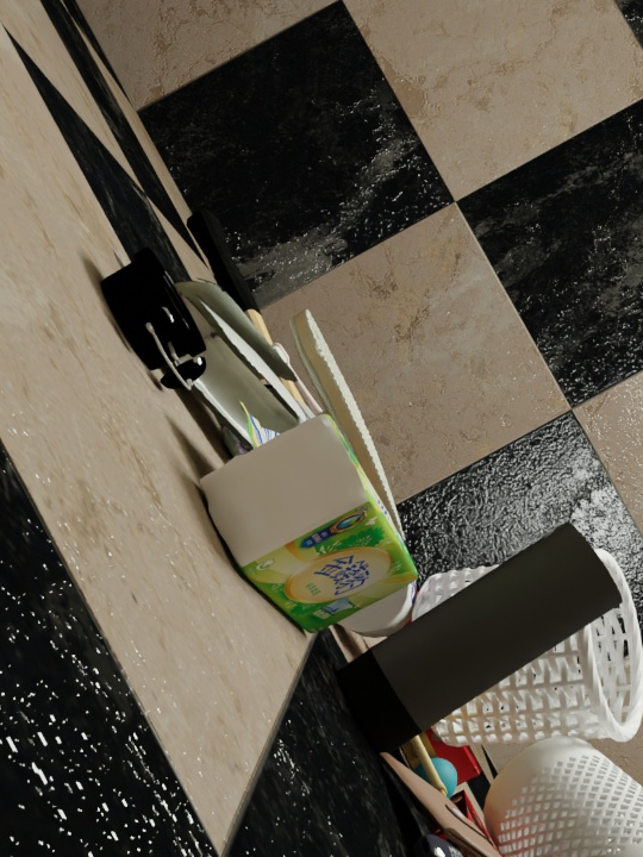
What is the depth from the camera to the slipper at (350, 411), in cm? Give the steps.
Edges: (295, 315), (403, 531)
Physical size parallel to the image plane ≈ 23.1 cm
Apparent size = √((403 − 295)² + (531 − 315)²) = 241 px
Focal length ≈ 1090 px
Depth = focal length × physical size ÷ apparent size = 1090 × 23.1 ÷ 241 = 104.5 cm
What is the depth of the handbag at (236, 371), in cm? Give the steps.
Edges: (175, 283), (300, 423)
Physical size parallel to the image plane ≈ 16.8 cm
Apparent size = √((300 − 175)² + (423 − 283)²) = 188 px
Depth = focal length × physical size ÷ apparent size = 1090 × 16.8 ÷ 188 = 97.4 cm
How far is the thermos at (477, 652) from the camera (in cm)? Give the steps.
Edges: (353, 720), (601, 560)
Physical size parallel to the image plane ≈ 25.1 cm
Apparent size = √((601 − 353)² + (720 − 560)²) = 295 px
Depth = focal length × physical size ÷ apparent size = 1090 × 25.1 ÷ 295 = 92.7 cm
